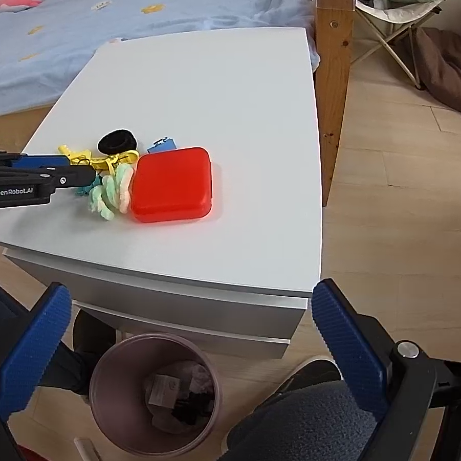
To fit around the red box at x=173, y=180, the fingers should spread 64 mm.
